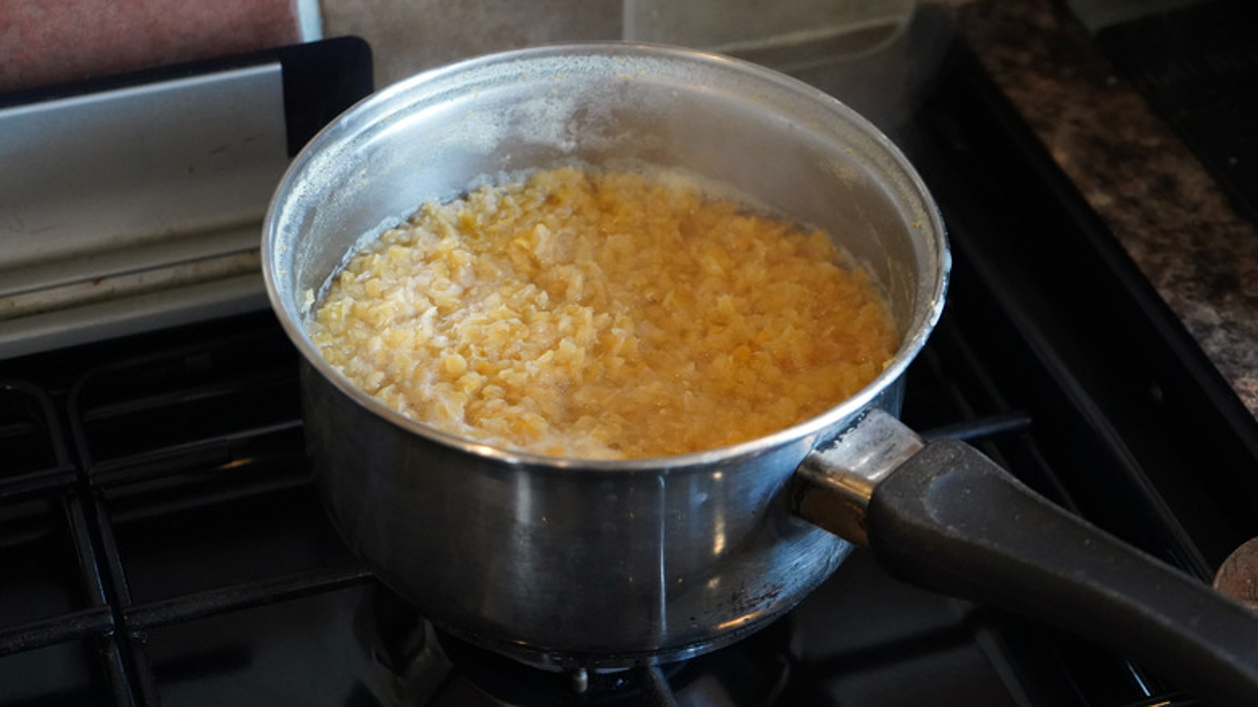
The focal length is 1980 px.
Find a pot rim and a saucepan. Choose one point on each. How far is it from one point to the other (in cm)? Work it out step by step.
Pot rim: at (668, 462), depth ≈ 46.6 cm
Saucepan: at (707, 502), depth ≈ 48.5 cm
Gap in the image plane ≈ 1.5 cm
Depth gap = 48.5 - 46.6 = 1.9 cm
Straight-line distance = sqrt(gap in the image plane^2 + depth gap^2) = sqrt(1.5^2 + 1.9^2) = 2.4 cm
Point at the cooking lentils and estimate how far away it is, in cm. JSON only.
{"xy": [604, 318], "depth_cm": 59.2}
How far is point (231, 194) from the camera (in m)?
0.653
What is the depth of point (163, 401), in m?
0.619
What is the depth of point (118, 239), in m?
0.644
